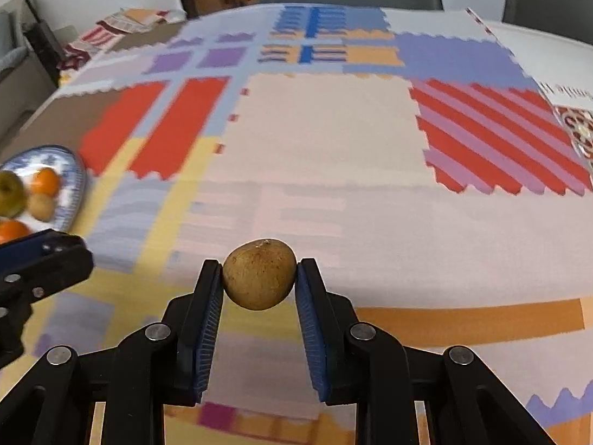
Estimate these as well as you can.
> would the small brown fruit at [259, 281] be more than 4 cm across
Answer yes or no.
no
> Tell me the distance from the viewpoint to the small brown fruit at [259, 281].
10.7 cm
